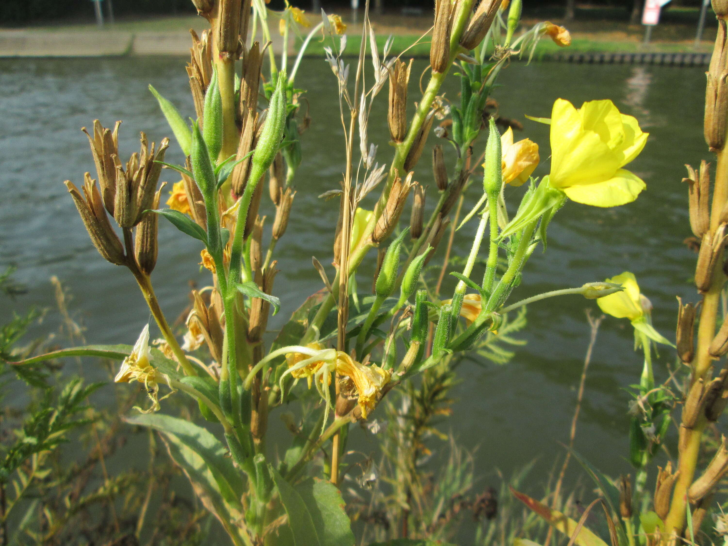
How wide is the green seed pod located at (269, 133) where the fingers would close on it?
0.7 cm.

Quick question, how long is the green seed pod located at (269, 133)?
3.7 cm.

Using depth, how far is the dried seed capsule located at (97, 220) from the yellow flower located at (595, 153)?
15.3 cm.

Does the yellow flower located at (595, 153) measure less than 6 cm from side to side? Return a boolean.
True

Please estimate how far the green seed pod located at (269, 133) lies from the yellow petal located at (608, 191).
10.4 cm.

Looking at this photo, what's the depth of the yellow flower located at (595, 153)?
19.9 cm.

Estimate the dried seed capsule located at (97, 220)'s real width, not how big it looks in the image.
0.7 cm.

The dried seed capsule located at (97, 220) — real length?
3.0 cm.

